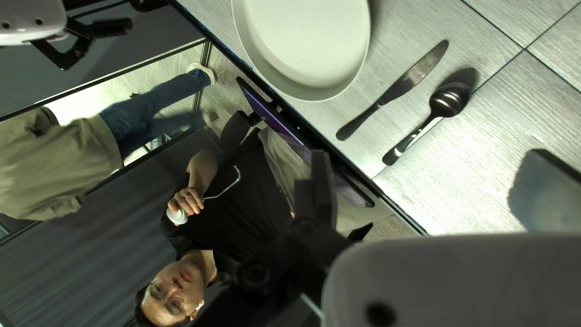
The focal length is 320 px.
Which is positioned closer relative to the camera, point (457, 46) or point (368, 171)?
point (457, 46)

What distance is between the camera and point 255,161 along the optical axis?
1.226 meters

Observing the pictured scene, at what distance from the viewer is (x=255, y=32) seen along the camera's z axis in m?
0.561

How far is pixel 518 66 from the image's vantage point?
1.157 ft

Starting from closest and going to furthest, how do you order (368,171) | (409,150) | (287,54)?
(409,150) → (287,54) → (368,171)

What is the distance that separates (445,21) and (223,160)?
980 mm

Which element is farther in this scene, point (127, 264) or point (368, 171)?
point (127, 264)

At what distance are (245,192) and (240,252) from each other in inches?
8.64

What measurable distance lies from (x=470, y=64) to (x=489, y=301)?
15.13 inches

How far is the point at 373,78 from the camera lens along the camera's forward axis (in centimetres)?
47.2

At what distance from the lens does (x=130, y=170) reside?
7.694 feet

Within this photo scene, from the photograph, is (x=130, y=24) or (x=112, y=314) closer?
(x=130, y=24)

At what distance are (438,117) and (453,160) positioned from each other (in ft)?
0.228

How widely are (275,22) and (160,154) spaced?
219.3cm

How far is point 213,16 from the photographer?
2.005 ft

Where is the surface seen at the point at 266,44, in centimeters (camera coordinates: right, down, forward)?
(-3.5, -20.3, 56.2)

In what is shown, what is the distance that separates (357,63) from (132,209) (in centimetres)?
213.8

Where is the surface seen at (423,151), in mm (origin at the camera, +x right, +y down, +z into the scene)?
(202, -16, 488)

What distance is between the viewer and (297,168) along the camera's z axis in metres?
1.105

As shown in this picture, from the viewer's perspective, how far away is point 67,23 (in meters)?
0.338

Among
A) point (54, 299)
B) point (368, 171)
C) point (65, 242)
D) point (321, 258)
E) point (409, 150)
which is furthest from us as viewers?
point (65, 242)

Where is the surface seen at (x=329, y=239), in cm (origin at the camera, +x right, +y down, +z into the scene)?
(1.3, 2.4, 10.3)

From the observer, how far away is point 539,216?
0.134 meters
